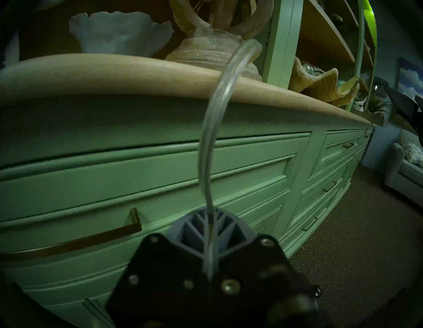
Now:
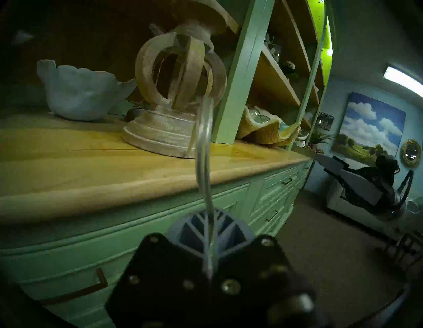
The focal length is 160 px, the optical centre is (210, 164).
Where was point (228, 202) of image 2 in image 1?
[287, 152]
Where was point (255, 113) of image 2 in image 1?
[307, 67]
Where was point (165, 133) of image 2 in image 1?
[207, 52]
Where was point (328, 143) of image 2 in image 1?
[386, 111]
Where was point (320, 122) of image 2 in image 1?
[376, 87]
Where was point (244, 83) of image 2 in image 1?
[292, 22]
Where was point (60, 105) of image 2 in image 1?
hidden
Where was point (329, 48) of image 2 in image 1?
[369, 9]
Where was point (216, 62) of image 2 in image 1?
out of view
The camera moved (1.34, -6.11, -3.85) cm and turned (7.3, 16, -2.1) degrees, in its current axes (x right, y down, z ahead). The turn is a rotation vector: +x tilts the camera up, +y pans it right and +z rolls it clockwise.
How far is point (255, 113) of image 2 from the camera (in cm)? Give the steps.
Same point in image 1: (307, 67)
Lens distortion: too large to triangulate
Depth ≈ 77.4 cm
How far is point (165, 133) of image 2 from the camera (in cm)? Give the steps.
Same point in image 1: (207, 52)
Lens distortion: too large to triangulate
Depth ≈ 21.0 cm
